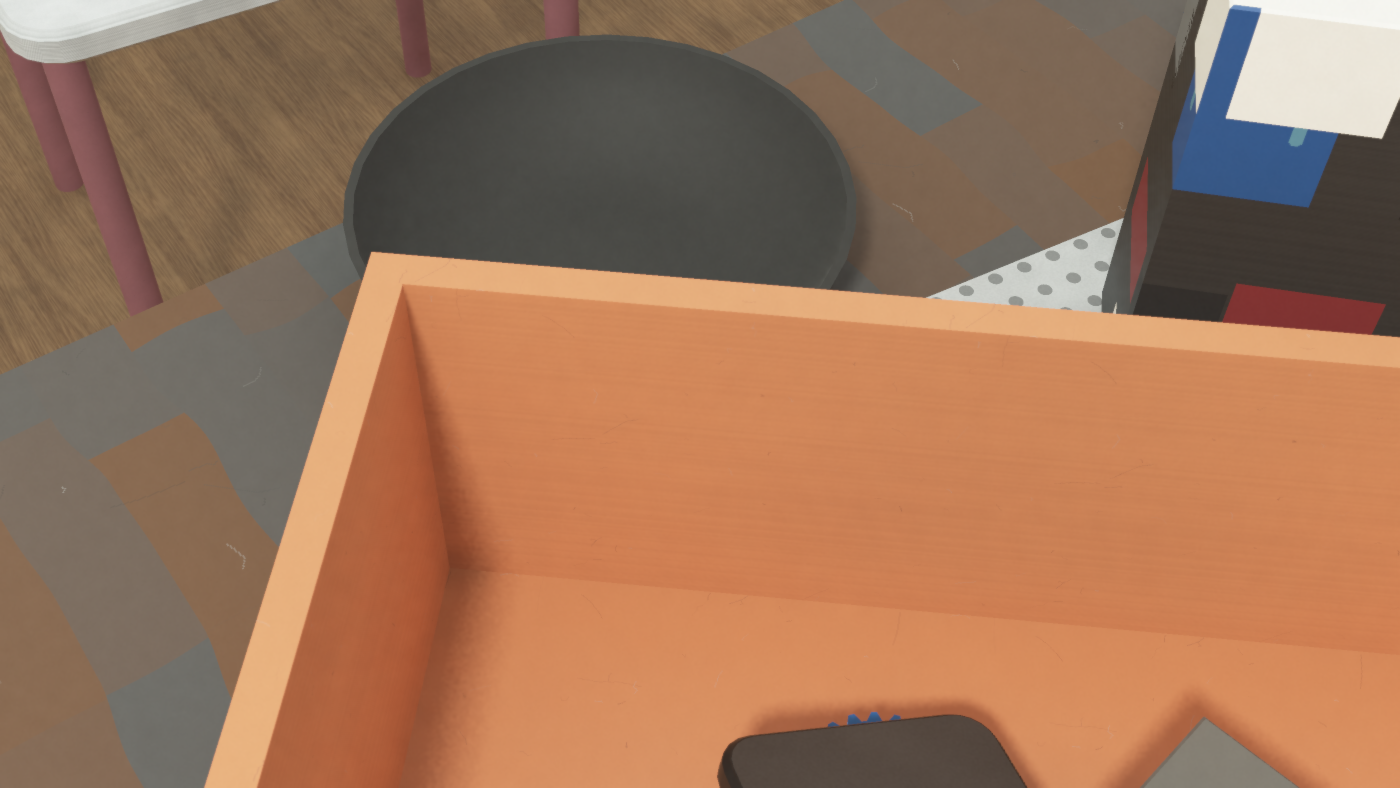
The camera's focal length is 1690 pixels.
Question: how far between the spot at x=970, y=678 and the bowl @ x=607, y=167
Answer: 22.6cm

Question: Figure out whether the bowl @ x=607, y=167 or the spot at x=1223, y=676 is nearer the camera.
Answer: the spot at x=1223, y=676

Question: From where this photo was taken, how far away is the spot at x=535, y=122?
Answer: 58.6cm

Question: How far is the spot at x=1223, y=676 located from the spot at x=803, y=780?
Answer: 13.8cm

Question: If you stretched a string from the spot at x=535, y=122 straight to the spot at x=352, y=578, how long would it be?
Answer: 25.4cm

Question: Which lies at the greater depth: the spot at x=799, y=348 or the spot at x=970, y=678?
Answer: the spot at x=970, y=678

